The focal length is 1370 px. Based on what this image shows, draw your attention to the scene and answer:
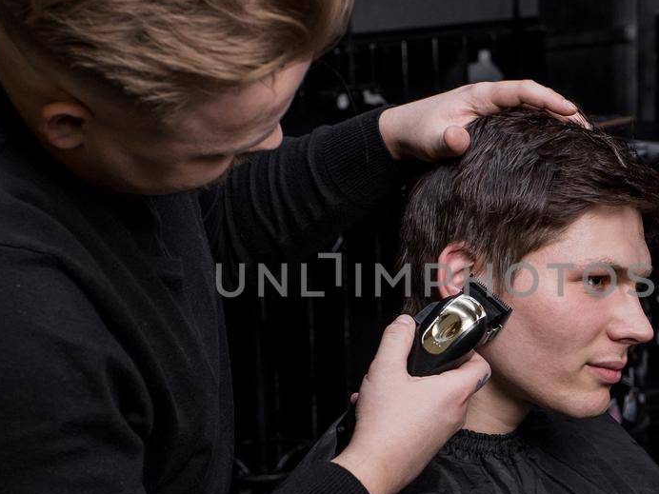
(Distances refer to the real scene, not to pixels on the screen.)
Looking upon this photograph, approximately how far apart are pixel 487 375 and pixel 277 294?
101 inches

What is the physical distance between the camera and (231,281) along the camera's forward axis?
2.29 metres

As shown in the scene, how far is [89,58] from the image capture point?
2.88ft

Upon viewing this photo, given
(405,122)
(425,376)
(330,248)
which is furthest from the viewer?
(330,248)

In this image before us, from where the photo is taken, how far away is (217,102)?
2.99 ft

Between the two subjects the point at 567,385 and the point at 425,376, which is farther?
the point at 567,385

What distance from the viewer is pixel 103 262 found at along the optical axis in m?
1.02

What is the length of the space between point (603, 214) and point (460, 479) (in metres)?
0.35

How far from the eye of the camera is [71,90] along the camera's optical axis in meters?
0.92

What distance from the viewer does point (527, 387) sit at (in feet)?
5.05

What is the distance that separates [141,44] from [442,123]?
63cm

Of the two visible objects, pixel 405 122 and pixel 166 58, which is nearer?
pixel 166 58

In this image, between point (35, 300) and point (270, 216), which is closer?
point (35, 300)

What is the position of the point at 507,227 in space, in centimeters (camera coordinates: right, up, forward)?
(19, 2, 150)

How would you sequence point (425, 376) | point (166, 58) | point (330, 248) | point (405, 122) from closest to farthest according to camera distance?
point (166, 58) → point (425, 376) → point (405, 122) → point (330, 248)

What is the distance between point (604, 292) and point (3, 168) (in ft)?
2.48

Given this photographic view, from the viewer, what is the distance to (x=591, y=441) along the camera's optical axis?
170 centimetres

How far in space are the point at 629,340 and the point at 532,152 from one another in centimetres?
23

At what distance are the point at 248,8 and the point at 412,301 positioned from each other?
0.74 m

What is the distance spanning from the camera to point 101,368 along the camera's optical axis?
939 mm

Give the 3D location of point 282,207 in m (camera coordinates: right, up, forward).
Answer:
(-0.05, 0.04, 1.47)

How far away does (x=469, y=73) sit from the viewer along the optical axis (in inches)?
164

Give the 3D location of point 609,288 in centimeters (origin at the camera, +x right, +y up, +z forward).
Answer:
(31, -5, 150)
